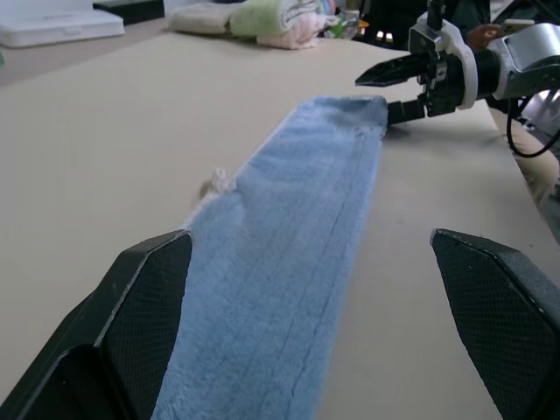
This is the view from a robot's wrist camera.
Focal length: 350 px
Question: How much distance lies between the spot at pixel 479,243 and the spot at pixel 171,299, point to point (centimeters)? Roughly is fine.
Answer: 8

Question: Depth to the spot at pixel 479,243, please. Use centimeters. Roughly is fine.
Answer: 8

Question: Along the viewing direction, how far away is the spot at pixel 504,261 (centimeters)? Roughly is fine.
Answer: 7

